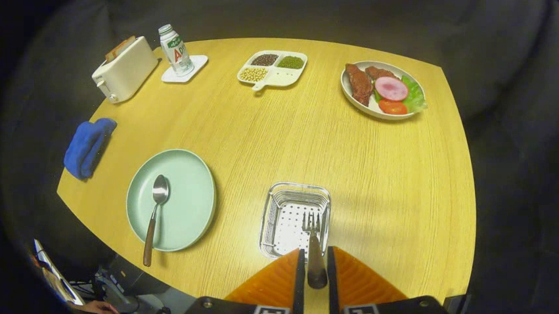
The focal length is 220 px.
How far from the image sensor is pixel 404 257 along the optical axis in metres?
0.253

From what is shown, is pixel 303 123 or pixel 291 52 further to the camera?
pixel 291 52

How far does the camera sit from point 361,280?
87mm

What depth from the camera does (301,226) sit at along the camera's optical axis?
11.72 inches

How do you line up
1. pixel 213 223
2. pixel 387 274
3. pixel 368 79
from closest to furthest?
pixel 387 274
pixel 213 223
pixel 368 79

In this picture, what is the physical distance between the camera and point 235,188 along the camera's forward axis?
1.170 ft

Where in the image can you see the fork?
(314,243)

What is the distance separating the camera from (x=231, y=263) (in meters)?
0.289

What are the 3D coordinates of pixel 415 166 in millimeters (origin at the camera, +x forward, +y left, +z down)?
(330, -241, 18)

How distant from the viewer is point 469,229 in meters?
0.248

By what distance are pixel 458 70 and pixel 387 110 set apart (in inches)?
15.73

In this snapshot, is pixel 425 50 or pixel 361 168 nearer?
pixel 361 168

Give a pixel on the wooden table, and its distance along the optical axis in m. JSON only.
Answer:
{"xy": [307, 131], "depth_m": 0.398}

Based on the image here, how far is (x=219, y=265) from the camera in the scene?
28.9cm

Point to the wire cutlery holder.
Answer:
(295, 218)

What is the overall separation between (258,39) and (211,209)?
2.054ft

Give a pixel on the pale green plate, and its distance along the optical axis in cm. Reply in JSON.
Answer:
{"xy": [186, 174], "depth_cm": 37.3}

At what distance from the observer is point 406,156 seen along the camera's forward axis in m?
0.343

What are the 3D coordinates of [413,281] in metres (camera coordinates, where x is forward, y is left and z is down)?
(0.227, -0.196, 0.219)

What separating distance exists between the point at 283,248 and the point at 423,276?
9.04 inches

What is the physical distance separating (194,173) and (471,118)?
0.861m
